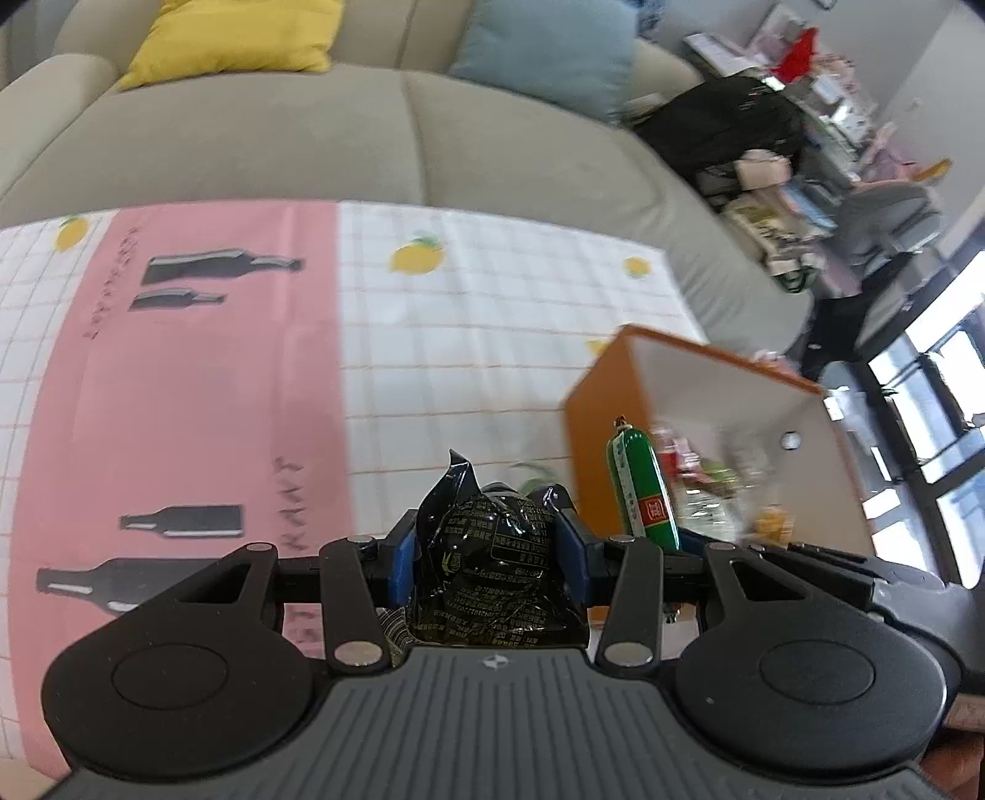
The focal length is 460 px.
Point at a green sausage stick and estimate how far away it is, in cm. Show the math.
Position in the image: (638, 482)
Edges: (614, 492), (663, 479)
Size in the image = √((663 − 614)² + (492 − 479)²) = 51 px
True size ≈ 2.2 cm
Depth = focal length × true size ÷ size in the image = 460 × 2.2 ÷ 51 = 19.8 cm
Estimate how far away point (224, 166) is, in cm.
46.6
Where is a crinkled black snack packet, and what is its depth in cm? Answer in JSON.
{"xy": [490, 581], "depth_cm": 12.9}
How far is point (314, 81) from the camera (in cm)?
64.3
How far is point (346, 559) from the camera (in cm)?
9.0
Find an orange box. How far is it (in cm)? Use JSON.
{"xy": [819, 482], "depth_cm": 41.9}
